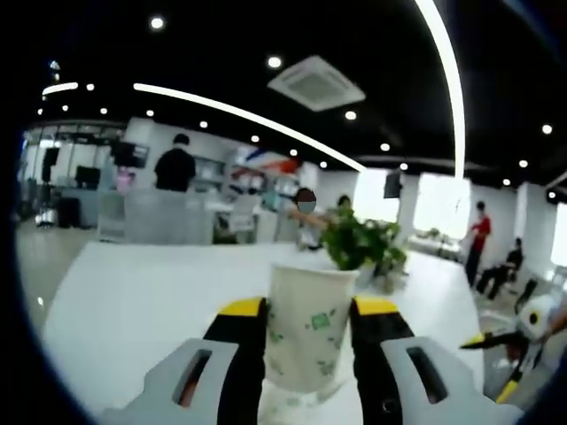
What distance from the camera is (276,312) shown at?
0.315 ft

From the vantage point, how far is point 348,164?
6.125 m

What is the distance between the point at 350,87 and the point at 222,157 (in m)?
3.999

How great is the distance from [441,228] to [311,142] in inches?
169.24

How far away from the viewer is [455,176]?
386.2 centimetres

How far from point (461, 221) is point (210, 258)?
5.738 m

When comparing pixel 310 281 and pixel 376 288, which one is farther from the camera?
pixel 376 288

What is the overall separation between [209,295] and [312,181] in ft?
22.145

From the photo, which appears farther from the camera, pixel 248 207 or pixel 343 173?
pixel 343 173

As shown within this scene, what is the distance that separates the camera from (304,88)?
2.003 m

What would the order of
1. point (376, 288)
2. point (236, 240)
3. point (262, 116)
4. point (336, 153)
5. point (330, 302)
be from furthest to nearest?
1. point (336, 153)
2. point (262, 116)
3. point (236, 240)
4. point (376, 288)
5. point (330, 302)

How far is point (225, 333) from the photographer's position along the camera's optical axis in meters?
0.067

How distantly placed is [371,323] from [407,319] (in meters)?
0.582

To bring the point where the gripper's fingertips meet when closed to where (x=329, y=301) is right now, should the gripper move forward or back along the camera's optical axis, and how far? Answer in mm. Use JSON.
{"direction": "back", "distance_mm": 33}

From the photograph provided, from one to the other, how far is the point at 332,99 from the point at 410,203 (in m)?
4.131

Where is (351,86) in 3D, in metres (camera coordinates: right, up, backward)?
(0.559, 1.538, -1.772)

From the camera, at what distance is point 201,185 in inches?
171.64

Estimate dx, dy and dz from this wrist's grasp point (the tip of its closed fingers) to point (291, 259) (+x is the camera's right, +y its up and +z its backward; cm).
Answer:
(-5.7, -16.6, -83.5)

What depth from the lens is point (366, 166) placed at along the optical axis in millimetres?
5915

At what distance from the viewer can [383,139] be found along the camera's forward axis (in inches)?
149.62

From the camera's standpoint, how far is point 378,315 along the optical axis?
75mm

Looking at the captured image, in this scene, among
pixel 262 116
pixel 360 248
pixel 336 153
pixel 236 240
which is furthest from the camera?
pixel 336 153

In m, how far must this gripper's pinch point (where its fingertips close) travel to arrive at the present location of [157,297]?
0.487

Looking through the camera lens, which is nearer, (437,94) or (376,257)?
(376,257)

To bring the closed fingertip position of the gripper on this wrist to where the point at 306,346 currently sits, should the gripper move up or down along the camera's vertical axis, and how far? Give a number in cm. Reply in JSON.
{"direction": "down", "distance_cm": 2.1}

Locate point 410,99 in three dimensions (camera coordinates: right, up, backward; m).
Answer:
(1.586, 1.750, -2.059)

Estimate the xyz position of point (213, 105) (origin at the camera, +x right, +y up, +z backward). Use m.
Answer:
(-1.646, 2.059, -2.743)
